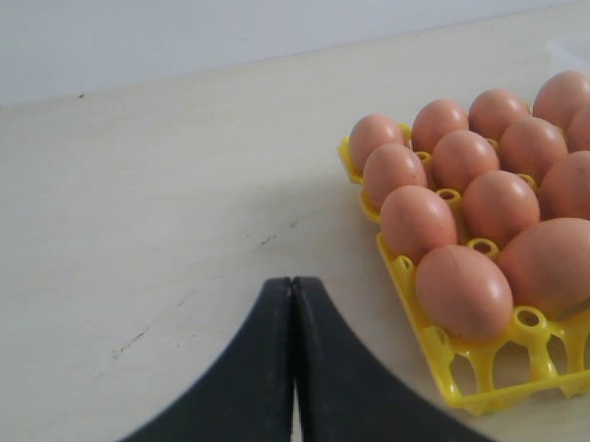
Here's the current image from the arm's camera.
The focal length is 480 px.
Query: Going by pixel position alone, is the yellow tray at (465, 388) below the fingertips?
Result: Yes.
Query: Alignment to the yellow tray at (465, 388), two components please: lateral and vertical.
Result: Along its own axes, the gripper should go toward the yellow tray at (465, 388) by 89 mm right and 112 mm down.
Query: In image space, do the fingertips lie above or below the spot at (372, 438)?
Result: The fingertips appear above the spot at (372, 438) in the picture.
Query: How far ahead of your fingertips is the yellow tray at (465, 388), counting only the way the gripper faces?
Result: In the pointing direction, the distance still to close between the jaws and the yellow tray at (465, 388) is 94 mm.
